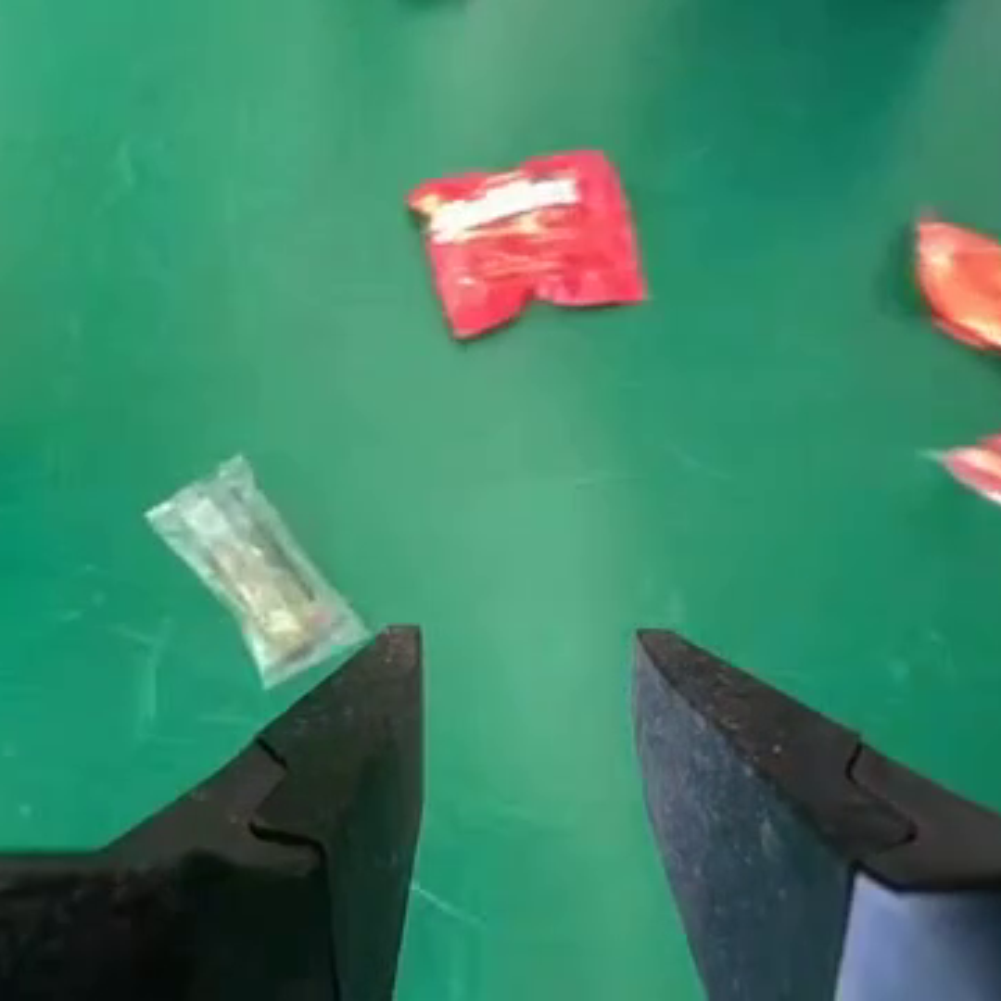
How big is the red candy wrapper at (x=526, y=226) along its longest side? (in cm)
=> 8.1
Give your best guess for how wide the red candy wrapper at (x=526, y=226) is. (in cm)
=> 5.1
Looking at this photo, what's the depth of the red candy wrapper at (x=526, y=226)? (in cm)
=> 34.0
